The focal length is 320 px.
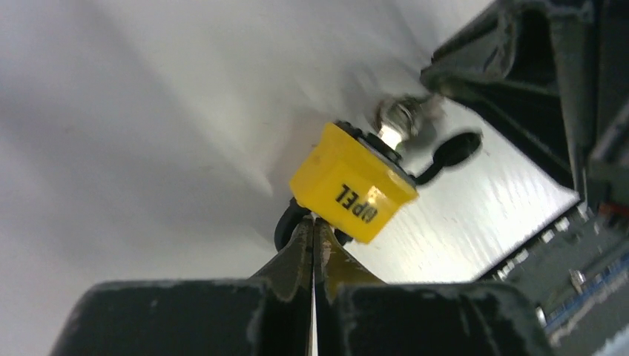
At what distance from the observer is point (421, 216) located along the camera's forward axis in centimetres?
17.1

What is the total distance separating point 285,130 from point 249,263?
6.6 cm

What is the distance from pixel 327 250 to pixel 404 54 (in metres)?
0.101

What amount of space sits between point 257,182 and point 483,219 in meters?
0.129

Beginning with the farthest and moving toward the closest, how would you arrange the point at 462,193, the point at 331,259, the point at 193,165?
the point at 462,193 > the point at 193,165 > the point at 331,259

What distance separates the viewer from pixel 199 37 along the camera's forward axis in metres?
0.126

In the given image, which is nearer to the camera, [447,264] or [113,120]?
[113,120]

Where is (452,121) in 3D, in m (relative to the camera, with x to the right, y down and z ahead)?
(0.068, -0.029, 0.162)

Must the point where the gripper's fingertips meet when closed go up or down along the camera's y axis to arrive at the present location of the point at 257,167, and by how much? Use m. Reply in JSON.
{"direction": "up", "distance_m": 0.024}

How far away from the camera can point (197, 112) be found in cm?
13.3

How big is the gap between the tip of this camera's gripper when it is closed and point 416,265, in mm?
70

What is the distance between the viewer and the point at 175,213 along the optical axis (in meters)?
0.140

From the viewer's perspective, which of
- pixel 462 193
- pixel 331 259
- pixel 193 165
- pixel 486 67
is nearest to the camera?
pixel 331 259

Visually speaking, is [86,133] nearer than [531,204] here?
Yes

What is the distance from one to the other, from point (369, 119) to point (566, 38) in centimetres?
8.5

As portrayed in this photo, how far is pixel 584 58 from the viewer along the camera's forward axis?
0.075 m

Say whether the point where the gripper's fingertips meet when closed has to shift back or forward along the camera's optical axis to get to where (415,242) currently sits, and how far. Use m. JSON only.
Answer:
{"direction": "forward", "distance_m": 0.025}

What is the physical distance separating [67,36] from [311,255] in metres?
0.119

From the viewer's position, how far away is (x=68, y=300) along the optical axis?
0.138 metres

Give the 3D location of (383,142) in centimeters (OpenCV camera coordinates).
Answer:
(2.7, -1.5, 13.5)

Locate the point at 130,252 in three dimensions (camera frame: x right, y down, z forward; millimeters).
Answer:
(-83, 32, 140)

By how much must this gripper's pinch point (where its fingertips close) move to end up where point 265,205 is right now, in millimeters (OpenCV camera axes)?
(-23, -6, 0)

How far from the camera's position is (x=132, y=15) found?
0.119 m

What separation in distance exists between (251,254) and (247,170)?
41mm

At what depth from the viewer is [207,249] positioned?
0.148 meters

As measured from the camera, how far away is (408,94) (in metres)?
0.153
